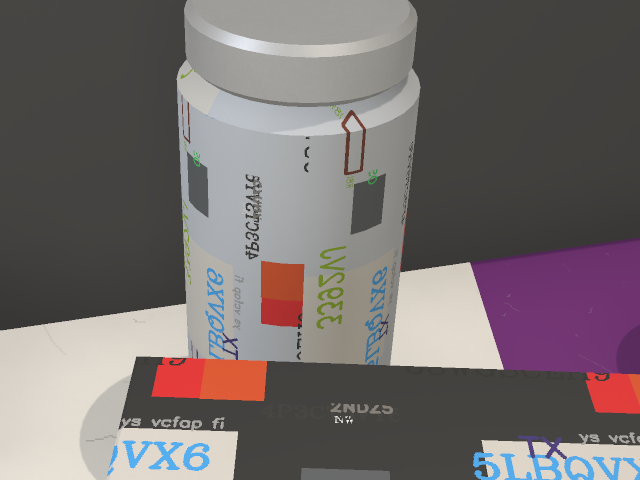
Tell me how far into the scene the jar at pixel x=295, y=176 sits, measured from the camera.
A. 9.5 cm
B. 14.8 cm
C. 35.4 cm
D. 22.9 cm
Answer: D.
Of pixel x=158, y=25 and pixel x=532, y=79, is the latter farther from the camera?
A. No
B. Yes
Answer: B.
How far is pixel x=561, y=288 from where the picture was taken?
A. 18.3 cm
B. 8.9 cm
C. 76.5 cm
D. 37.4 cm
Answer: D.
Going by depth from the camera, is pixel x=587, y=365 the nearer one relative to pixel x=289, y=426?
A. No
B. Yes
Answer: A.
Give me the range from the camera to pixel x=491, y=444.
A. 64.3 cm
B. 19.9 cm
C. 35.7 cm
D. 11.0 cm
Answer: B.
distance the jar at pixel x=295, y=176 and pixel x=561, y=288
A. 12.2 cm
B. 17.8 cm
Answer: B.
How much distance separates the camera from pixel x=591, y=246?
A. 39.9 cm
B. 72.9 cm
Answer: A.
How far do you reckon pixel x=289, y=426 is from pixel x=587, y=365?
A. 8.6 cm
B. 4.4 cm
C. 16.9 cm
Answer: C.
